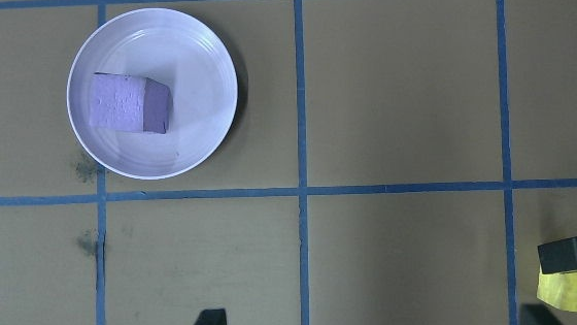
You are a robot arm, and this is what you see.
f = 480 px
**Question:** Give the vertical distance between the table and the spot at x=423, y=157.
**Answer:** 0.0 cm

